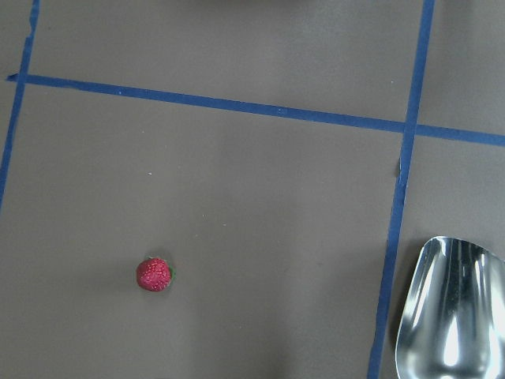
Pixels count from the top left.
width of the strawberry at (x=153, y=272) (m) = 0.031
